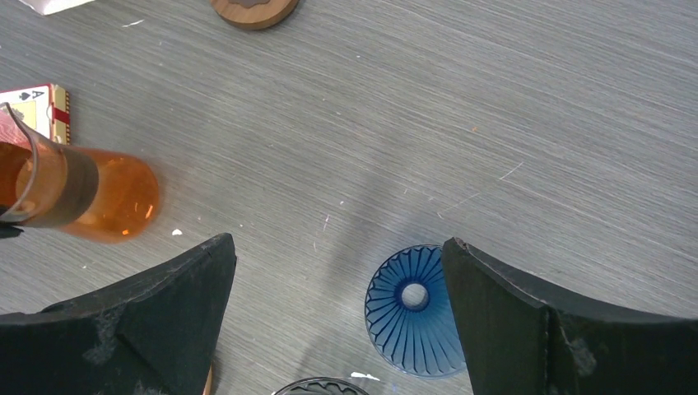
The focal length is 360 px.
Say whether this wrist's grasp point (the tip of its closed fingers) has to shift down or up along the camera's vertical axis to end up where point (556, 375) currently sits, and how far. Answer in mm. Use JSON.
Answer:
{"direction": "down", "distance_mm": 17}

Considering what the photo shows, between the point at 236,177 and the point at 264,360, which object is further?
the point at 236,177

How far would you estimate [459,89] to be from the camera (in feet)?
1.169

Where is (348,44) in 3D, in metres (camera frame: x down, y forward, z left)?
(-0.165, 0.371, -0.004)

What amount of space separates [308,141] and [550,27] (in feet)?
0.887

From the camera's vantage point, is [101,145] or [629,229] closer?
[629,229]

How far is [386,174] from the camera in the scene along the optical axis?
0.352 meters

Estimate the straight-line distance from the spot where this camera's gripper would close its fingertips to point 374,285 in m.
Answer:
0.130

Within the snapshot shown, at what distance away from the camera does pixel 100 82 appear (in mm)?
389

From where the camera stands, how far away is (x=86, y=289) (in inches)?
14.26

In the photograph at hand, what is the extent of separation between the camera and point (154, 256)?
36.1cm

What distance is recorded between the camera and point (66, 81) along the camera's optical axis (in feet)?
1.287

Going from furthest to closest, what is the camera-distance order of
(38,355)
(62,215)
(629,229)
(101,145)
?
1. (101,145)
2. (629,229)
3. (62,215)
4. (38,355)

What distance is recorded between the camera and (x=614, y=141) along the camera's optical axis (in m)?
0.339

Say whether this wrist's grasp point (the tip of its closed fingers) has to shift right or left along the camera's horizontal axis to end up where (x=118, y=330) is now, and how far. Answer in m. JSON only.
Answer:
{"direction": "left", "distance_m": 0.044}

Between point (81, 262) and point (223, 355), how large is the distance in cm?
17.9

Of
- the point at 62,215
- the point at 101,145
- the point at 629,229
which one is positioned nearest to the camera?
the point at 62,215

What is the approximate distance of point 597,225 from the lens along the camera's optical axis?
0.331 m

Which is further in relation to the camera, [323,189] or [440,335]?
[323,189]

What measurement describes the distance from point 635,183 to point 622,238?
0.178 feet

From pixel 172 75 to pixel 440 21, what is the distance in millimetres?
291

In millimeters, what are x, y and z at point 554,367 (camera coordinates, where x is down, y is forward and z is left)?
(34, 71, -42)

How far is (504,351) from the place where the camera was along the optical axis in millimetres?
93

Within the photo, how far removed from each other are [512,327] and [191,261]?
9.4cm

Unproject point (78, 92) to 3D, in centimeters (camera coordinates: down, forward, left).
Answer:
(-12.1, 38.9, 29.4)

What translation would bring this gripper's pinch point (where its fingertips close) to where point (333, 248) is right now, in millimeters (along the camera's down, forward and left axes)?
(28, 198, 8)

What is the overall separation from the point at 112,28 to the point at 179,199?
21.5 centimetres
